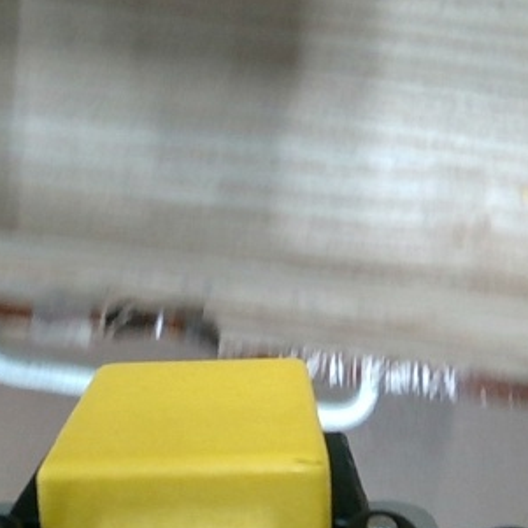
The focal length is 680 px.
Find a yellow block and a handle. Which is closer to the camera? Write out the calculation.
Yellow block: pixel (185, 502), depth ≈ 11.9 cm
Handle: pixel (14, 367), depth ≈ 27.9 cm
Comparison: 11.9 < 27.9
Closer to the camera: yellow block
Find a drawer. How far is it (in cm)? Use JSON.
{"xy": [365, 142], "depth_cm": 28.5}
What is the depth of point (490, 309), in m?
0.271
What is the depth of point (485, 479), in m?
0.410
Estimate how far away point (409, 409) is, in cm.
40.9
